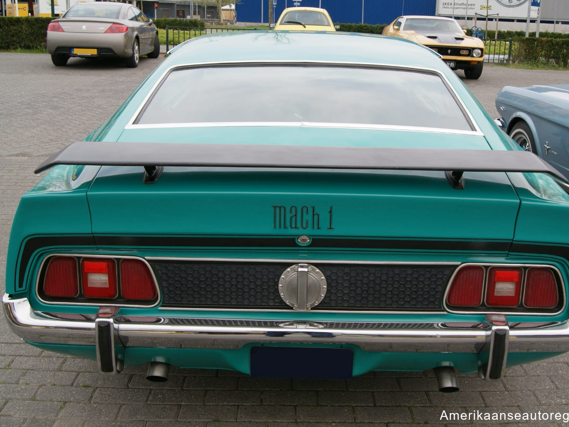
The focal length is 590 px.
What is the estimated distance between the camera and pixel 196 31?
938 inches

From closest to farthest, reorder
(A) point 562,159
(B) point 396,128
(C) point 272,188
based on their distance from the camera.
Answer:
1. (C) point 272,188
2. (B) point 396,128
3. (A) point 562,159

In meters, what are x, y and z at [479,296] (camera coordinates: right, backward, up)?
(0.72, -2.16, -0.30)

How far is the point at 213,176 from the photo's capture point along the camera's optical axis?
2.12 m

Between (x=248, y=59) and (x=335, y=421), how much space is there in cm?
184

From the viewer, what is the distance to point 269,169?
216 cm

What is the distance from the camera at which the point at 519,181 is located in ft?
7.22

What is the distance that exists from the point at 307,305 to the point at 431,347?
1.52ft

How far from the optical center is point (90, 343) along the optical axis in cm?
217

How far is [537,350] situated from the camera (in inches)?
85.0

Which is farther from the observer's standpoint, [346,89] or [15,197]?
[15,197]

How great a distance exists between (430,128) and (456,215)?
0.68 m

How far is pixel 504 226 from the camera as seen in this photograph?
204cm

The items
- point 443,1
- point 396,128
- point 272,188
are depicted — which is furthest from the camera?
point 443,1

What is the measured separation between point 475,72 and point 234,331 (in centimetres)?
1395

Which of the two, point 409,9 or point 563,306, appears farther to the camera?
point 409,9

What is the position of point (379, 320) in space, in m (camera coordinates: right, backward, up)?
(0.35, -2.17, -0.39)

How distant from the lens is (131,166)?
2.16 metres

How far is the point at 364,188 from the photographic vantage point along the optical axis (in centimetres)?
205

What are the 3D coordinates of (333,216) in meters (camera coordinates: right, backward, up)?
(0.17, -2.02, -0.01)

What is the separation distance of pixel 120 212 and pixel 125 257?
0.18 metres

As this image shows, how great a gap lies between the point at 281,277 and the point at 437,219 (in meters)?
0.59

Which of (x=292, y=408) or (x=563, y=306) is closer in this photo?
(x=563, y=306)
